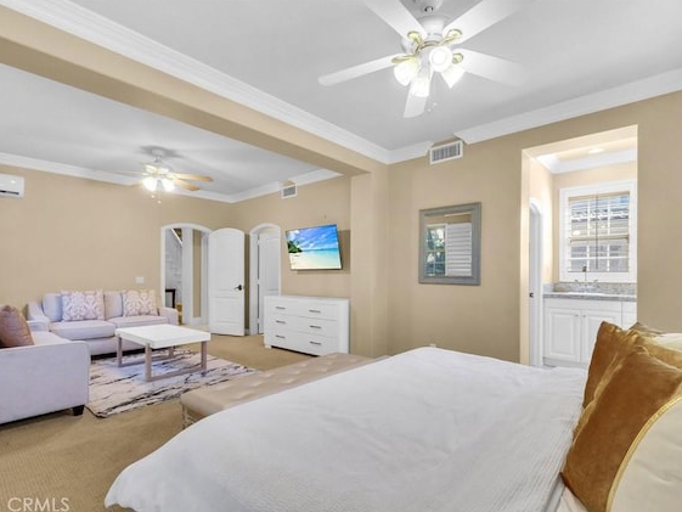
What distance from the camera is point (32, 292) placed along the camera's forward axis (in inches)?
198

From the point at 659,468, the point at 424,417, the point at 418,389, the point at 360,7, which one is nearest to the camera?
the point at 659,468

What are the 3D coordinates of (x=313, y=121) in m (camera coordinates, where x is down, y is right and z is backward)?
(-1.38, -0.28, -3.53)

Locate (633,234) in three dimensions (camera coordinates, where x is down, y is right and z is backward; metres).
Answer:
(-0.27, 3.60, -4.05)

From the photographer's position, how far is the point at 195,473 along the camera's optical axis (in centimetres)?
107

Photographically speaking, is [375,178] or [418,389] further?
[375,178]

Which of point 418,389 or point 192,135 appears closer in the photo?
point 418,389

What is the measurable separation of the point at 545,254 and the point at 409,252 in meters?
1.79

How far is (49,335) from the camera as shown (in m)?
3.48

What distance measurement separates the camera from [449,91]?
2912 millimetres

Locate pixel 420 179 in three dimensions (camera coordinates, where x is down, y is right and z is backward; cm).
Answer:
(-95, 99, -423)

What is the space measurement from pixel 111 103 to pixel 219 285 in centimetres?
388

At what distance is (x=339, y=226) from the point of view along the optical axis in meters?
5.14

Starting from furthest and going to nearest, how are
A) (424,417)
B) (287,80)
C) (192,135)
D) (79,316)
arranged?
(79,316)
(192,135)
(287,80)
(424,417)

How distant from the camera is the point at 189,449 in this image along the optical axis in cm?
117

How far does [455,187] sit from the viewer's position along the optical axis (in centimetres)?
391

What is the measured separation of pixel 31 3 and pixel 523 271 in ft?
13.7

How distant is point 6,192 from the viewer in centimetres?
466

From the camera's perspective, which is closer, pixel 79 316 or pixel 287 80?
pixel 287 80

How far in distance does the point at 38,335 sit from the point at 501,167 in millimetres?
4903

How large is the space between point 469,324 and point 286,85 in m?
3.00

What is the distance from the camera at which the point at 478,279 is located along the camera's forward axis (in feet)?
12.1

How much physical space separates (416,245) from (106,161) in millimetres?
4480
